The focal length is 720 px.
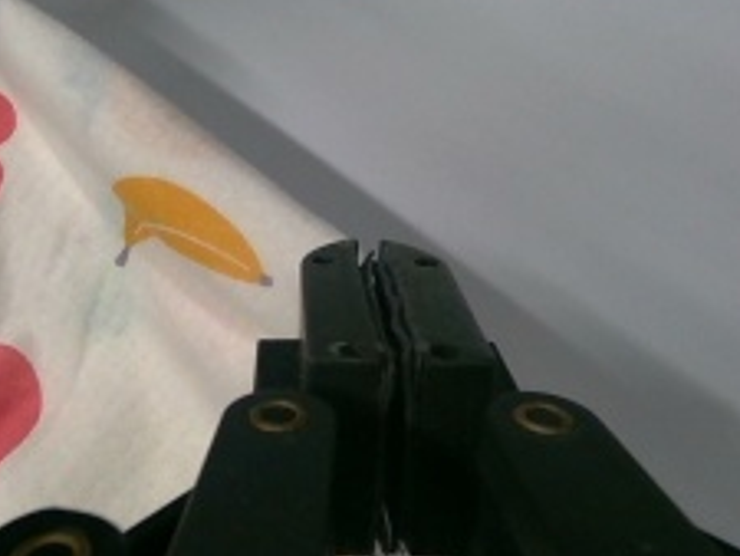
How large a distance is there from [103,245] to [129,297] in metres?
0.015

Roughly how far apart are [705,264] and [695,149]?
0.089 feet

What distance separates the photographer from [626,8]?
0.178 metres

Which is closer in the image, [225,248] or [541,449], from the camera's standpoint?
[541,449]

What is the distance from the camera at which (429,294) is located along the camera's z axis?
9.2 centimetres

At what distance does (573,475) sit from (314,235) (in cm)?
8.5

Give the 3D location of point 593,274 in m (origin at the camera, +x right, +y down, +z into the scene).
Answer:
(0.045, -0.001, 0.151)

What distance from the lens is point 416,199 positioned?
16.8 cm

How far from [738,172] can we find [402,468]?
0.111m

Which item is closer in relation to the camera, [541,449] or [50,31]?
[541,449]

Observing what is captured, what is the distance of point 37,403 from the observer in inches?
6.29

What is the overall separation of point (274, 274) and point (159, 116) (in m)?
0.050

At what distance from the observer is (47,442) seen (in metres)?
0.157

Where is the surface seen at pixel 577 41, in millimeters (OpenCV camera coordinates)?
(50, -58, 177)

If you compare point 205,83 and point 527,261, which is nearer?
point 527,261

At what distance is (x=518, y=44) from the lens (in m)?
0.180

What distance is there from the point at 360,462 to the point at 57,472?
0.103 m

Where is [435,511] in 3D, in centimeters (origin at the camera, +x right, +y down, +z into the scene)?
(0.7, 2.6, 8.1)

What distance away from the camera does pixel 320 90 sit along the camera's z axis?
7.46 inches

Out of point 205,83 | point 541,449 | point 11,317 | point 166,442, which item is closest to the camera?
point 541,449

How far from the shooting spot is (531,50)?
0.587 ft

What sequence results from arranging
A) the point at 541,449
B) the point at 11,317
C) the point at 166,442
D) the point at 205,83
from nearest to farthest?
the point at 541,449 → the point at 166,442 → the point at 11,317 → the point at 205,83

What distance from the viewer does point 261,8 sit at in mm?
208
